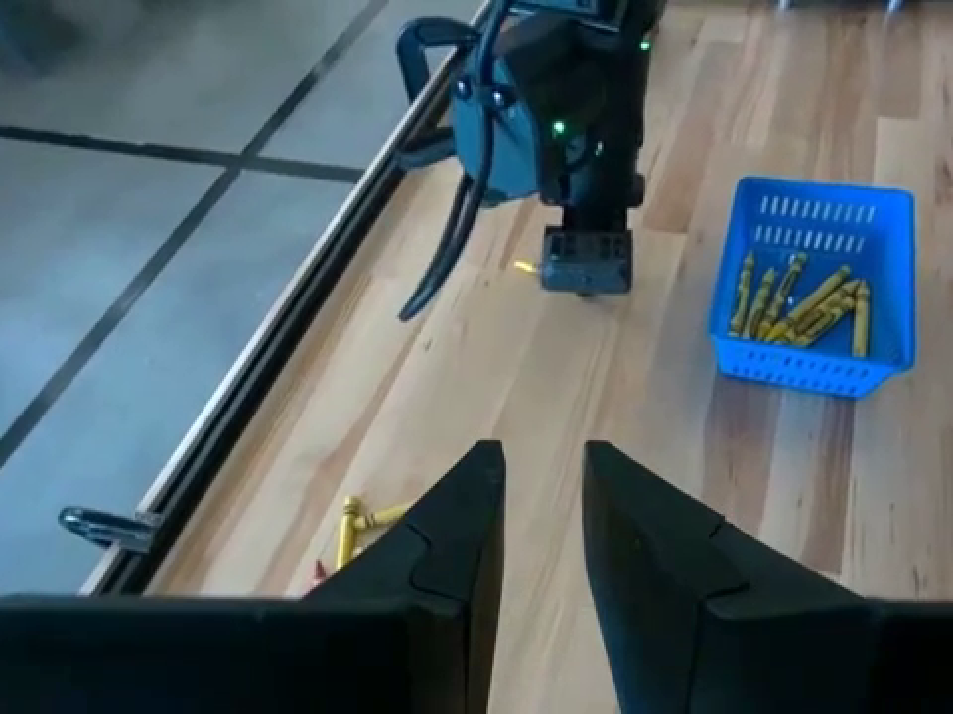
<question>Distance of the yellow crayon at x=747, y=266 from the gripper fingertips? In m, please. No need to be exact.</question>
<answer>0.43 m.</answer>
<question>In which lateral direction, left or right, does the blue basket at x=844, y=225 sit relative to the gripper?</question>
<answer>Right.</answer>
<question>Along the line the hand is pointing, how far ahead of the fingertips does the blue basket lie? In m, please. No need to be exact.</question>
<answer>0.37 m.</answer>
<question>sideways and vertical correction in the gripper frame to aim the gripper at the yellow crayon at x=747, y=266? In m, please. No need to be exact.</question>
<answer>Right 0.18 m / down 0.04 m.</answer>
